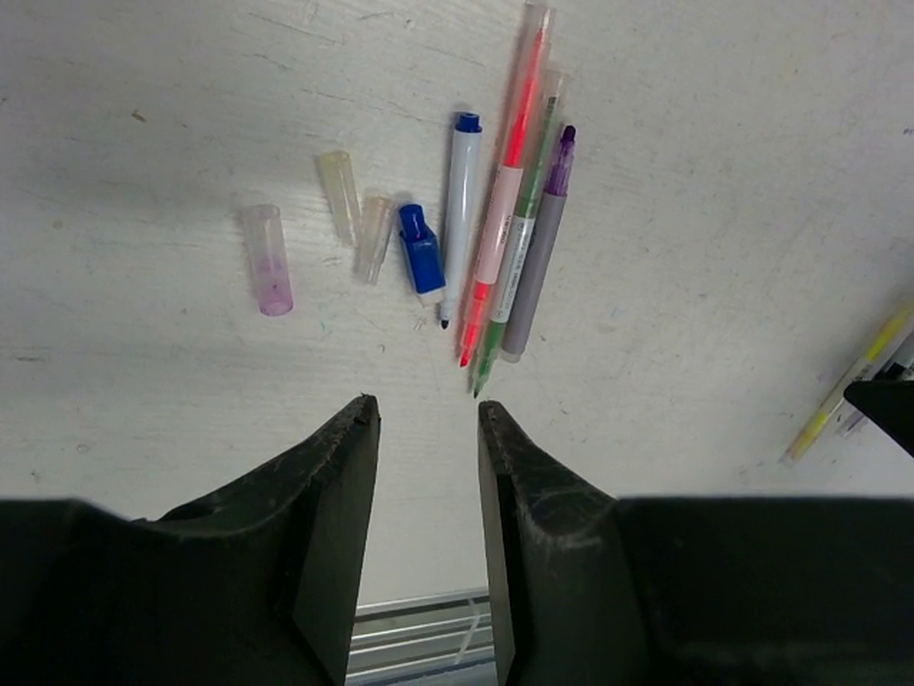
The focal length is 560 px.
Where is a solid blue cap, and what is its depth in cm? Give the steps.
Location: (420, 243)
Opposite edges: (409, 205), (433, 289)
Span in pixels = sqrt((433 - 409)^2 + (289 - 205)^2) = 87 px
Actual span: about 3.3 cm
Distance from the camera = focal length * actual span / span in pixels = 560 * 3.3 / 87 = 21.2 cm
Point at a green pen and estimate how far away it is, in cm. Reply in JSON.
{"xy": [553, 89], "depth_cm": 20.1}
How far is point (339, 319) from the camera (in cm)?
22.8
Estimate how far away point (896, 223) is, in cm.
32.3
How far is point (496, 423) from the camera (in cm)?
12.2
